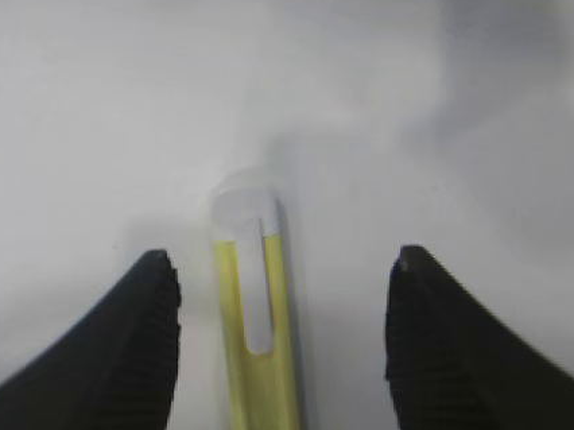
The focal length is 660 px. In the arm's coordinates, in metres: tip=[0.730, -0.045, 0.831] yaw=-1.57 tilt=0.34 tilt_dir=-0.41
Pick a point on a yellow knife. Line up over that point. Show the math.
Yellow knife: at (258, 356)
Spot straight below the gripper: (258, 224)
Offset right in the picture ≈ -0.002 m
Offset up in the picture ≈ -0.028 m
Picture right, in the arm's axes = (cos(yaw), sin(yaw)) = (cos(-1.57), sin(-1.57)) = (0.001, -1.000)
Picture up, in the arm's axes = (-sin(yaw), cos(yaw)) = (1.000, 0.001)
Move = offset right × picture right + offset up × picture up = -0.002 × (0.001, -1.000) + (-0.028) × (1.000, 0.001) = (-0.028, 0.002) m
Target = tip + move = (0.730, -0.045) + (-0.028, 0.002) = (0.702, -0.043) m
Distance to move = √((-0.028)² + 0.002²) = 0.028 m
Lined up already (within 0.02 m)? 0.028 ≥ 0.02, so no
